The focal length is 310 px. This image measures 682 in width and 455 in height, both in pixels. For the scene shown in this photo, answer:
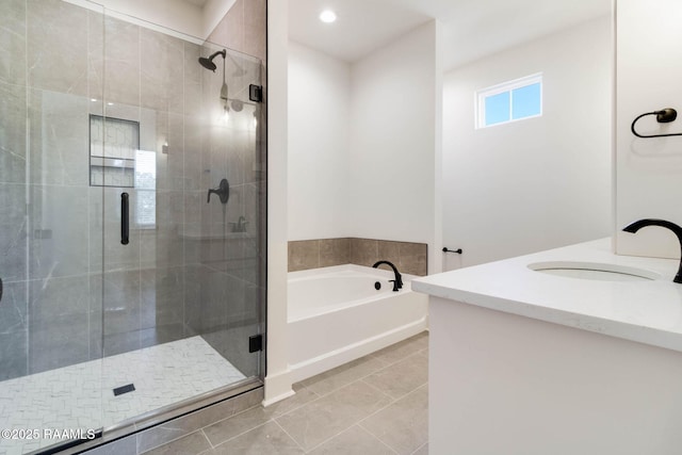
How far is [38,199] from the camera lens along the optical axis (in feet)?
6.51

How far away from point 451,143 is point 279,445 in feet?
11.2

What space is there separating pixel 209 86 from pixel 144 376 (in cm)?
210

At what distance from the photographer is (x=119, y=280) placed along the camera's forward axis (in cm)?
231

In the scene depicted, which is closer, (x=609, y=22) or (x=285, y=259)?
(x=285, y=259)

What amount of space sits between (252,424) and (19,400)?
132 centimetres

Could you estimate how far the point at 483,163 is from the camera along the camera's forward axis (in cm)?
340

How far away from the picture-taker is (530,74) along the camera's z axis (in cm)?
304

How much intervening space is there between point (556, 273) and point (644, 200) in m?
0.54

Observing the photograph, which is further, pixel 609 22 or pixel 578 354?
pixel 609 22

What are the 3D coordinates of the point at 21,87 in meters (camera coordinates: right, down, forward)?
(-1.97, -0.86, 1.92)

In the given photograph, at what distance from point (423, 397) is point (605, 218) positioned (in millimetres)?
2231

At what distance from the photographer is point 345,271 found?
342 cm

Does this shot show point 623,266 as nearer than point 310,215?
Yes

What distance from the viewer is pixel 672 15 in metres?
1.25

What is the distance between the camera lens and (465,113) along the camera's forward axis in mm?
3547

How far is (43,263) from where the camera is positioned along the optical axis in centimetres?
202

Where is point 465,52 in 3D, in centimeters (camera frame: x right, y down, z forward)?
(130, -182, 325)

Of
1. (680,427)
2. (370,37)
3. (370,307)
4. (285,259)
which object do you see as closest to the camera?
(680,427)

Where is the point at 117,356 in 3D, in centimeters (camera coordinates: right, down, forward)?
(-161, 93, 225)

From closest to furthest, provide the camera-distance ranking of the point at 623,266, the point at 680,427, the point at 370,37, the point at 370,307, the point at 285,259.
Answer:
the point at 680,427 → the point at 623,266 → the point at 285,259 → the point at 370,307 → the point at 370,37

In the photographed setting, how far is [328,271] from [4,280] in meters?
2.42

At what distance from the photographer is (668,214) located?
1271 millimetres
